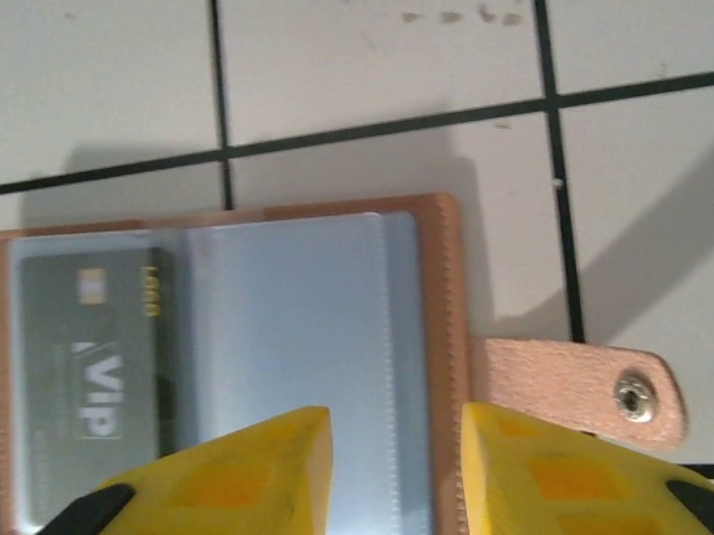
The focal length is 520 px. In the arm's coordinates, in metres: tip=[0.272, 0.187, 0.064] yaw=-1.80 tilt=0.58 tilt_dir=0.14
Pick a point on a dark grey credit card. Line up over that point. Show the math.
Dark grey credit card: at (95, 366)
Spot straight below the gripper: (435, 380)
Error right in the image ≈ -0.104 m
Error up in the image ≈ 0.003 m
Image right, in the arm's axes = (cos(yaw), sin(yaw)) = (cos(-1.80), sin(-1.80)) = (-0.227, -0.974)
Image up, in the arm's axes = (-sin(yaw), cos(yaw)) = (0.974, -0.227)
Move = error right · image right + error up · image up = -0.104 · (-0.227, -0.974) + 0.003 · (0.974, -0.227) = (0.027, 0.101) m
Goal = tip + move = (0.272, 0.187) + (0.027, 0.101) = (0.299, 0.288) m
Distance to move = √(0.027² + 0.101²) = 0.105 m
Lined up before the move (within 0.02 m)? 0.105 ≥ 0.02, so no
